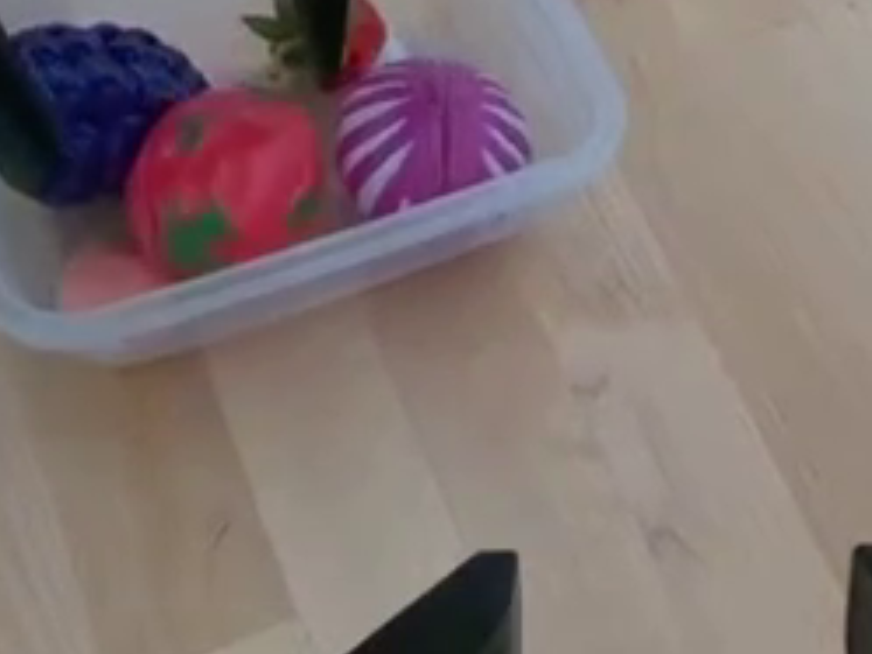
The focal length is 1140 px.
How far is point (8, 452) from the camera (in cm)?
29.7
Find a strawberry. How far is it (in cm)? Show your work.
Pixel: (229, 180)
Opposite edges: (127, 204), (319, 151)
Size in pixels = √((319 - 127)² + (204 - 151)²) = 199 px
Real size ≈ 5.0 cm
Distance = focal length × real size / size in pixels = 1140 × 5.0 / 199 = 28.6 cm
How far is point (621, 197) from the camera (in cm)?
36.0
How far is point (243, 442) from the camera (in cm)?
30.8
